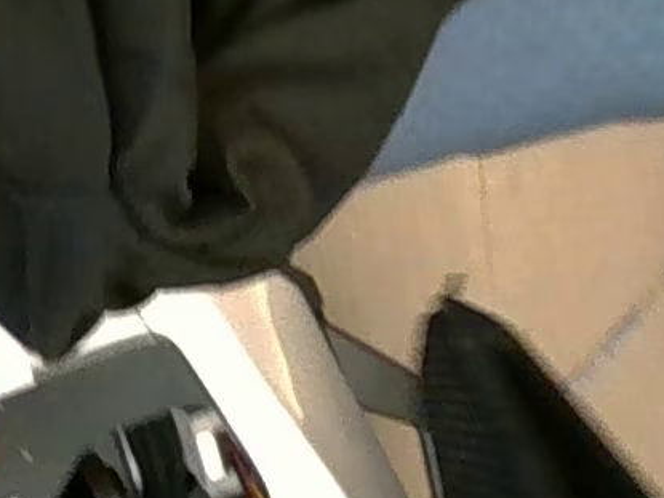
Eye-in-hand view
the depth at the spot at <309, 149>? 25.5cm
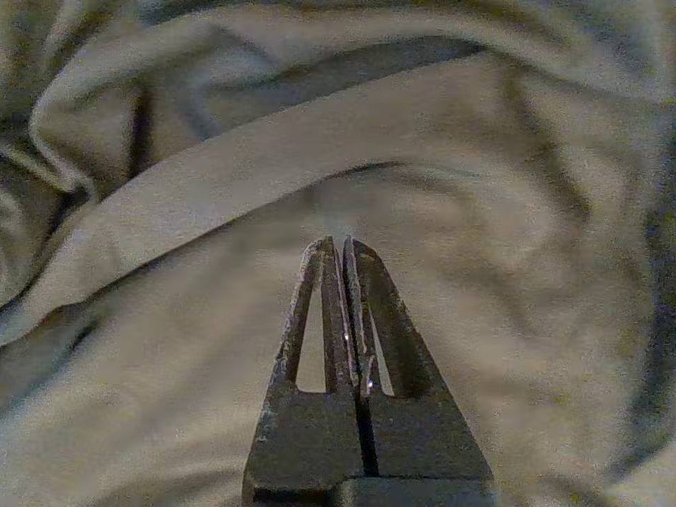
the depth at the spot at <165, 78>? 13.2cm
